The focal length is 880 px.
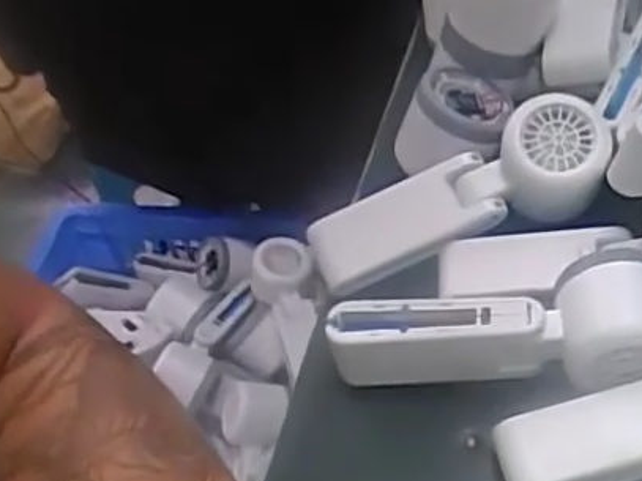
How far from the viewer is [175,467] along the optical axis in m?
0.323

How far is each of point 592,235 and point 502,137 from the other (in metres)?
0.070

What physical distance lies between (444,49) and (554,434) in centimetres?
22.9

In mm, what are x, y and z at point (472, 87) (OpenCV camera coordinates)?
(86, -86, 501)

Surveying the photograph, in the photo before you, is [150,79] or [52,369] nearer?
[52,369]

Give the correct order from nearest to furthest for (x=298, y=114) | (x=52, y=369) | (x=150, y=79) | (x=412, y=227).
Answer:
(x=52, y=369), (x=412, y=227), (x=298, y=114), (x=150, y=79)

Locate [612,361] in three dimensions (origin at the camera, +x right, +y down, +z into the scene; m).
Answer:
(0.134, 0.056, 0.391)

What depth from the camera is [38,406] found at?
0.339m

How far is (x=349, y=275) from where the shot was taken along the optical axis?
47.3cm

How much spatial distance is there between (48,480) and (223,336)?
1.741ft

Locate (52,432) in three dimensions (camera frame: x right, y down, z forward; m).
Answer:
(-0.095, 0.070, 0.333)

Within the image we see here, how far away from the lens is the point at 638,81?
0.462 meters

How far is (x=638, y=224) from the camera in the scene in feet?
1.456

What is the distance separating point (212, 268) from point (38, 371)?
0.577 m

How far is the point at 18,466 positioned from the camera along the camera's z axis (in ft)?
1.077

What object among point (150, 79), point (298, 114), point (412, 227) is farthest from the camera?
point (150, 79)

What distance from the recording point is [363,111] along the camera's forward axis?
844 mm

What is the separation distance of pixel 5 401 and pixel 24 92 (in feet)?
3.757

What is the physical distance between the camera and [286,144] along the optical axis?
0.915m

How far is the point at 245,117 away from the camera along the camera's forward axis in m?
0.904

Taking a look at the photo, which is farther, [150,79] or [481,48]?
[150,79]

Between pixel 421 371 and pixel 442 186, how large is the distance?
10.2cm
